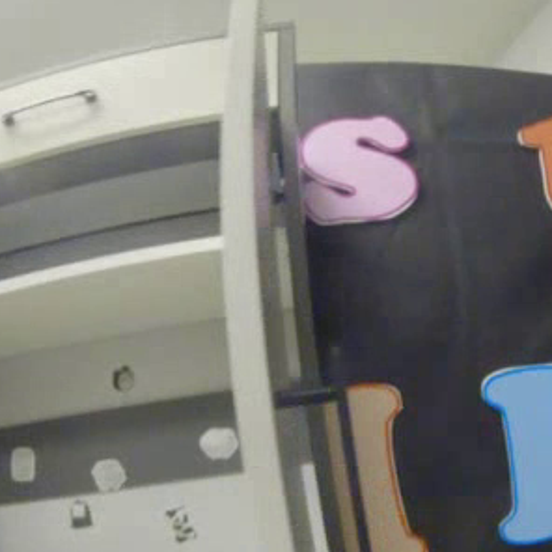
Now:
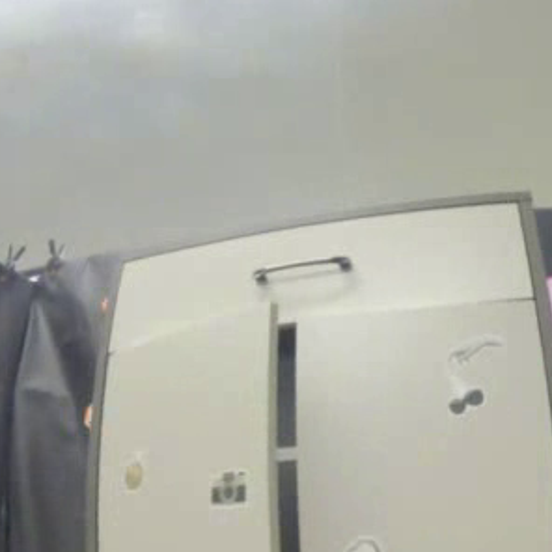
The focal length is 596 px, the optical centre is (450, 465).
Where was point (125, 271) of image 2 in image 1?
out of view
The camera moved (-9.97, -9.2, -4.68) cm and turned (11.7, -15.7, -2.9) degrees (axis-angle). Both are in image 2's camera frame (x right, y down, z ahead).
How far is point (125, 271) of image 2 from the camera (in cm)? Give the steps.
Match in image 1: out of view, so can't triangulate
Estimated depth ~ 65.6 cm
